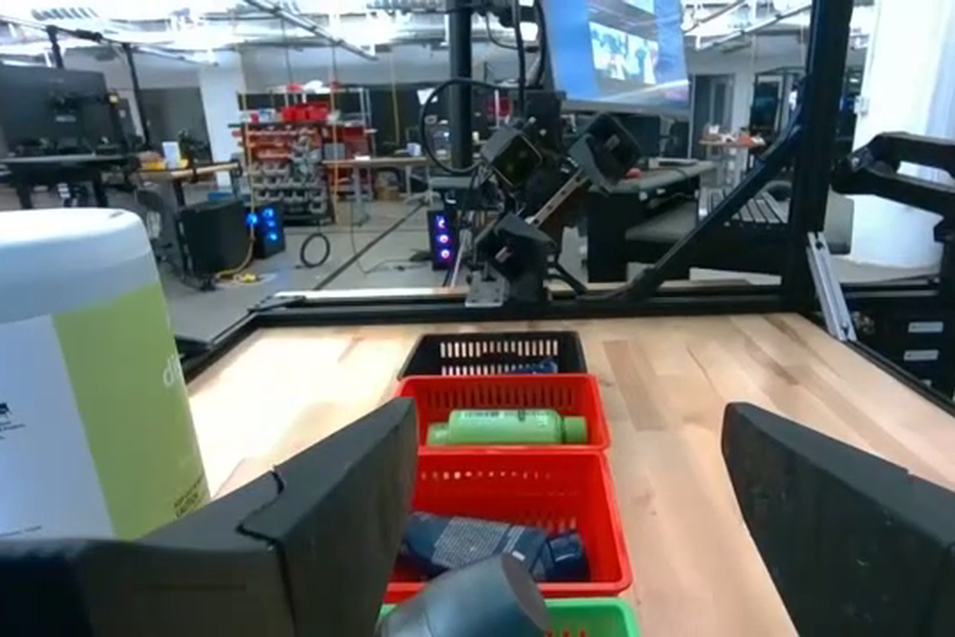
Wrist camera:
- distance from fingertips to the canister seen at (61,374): 22.0 centimeters
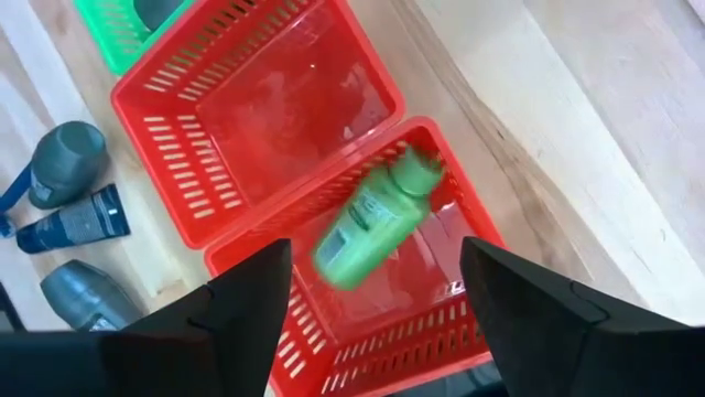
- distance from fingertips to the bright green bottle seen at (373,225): 8.1 centimeters
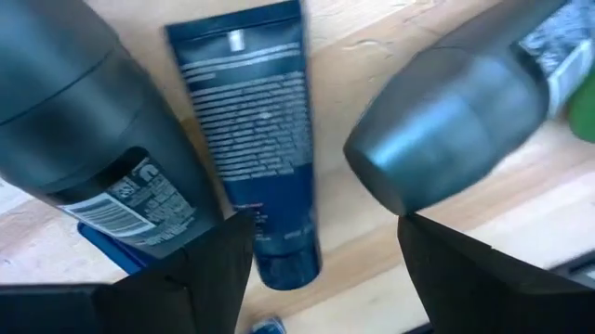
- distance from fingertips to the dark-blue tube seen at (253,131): 4.2 centimeters
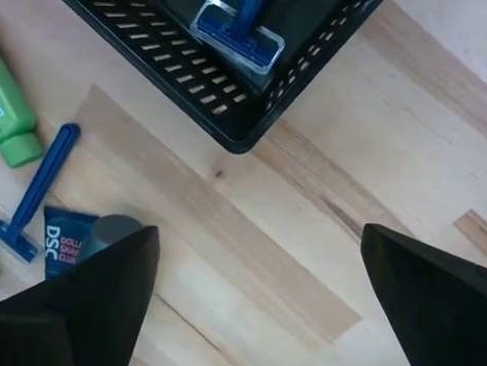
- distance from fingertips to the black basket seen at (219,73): 9.9 centimeters
